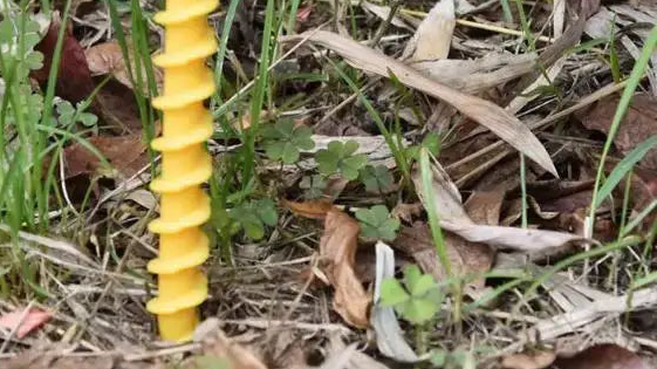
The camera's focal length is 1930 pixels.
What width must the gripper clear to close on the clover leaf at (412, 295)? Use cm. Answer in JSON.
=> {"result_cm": 2.0}
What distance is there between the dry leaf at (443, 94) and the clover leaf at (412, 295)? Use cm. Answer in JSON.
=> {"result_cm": 11.0}
